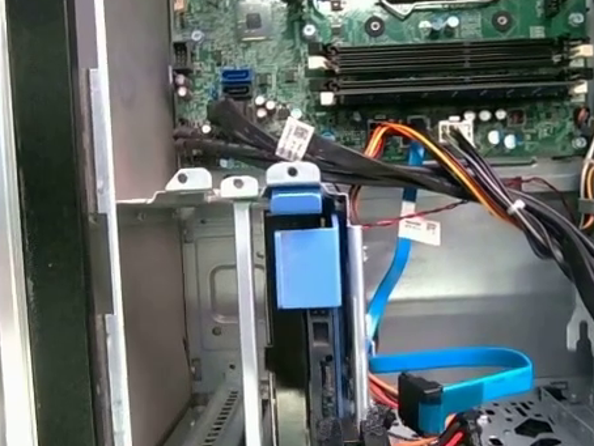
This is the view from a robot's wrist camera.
For this image, determine the depth of the spot at [212, 106]. (Unit: centimetres) Answer in a sentence.
The distance between the lens and the spot at [212, 106] is 27.2 cm.

Tell me the distance between the spot at [317, 379] and the spot at [393, 145]. (Unit: centimetres) Answer in a sentence.
From the spot at [317, 379] to the spot at [393, 145] it is 16.8 cm.

what is distance between the spot at [212, 106] and the spot at [346, 240]
(Unit: centimetres) Answer in a sentence.
The direct distance between the spot at [212, 106] and the spot at [346, 240] works out to 12.8 cm.

In terms of distance from the camera, does the spot at [317, 379] exceed the spot at [158, 60]? Reply YES or NO.
NO

